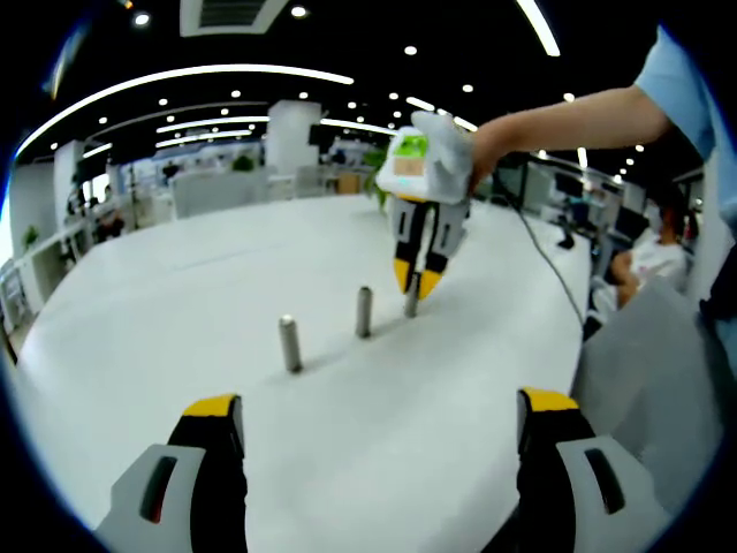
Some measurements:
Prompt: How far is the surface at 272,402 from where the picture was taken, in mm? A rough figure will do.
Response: 174 mm

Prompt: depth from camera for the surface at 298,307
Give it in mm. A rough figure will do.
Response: 304 mm

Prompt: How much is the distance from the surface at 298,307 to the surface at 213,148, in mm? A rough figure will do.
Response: 5773 mm

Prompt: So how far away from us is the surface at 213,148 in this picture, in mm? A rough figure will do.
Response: 3872 mm

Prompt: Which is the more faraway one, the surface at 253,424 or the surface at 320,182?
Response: The surface at 320,182

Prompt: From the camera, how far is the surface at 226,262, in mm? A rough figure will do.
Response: 409 mm

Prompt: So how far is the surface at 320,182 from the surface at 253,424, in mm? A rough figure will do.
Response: 3173 mm

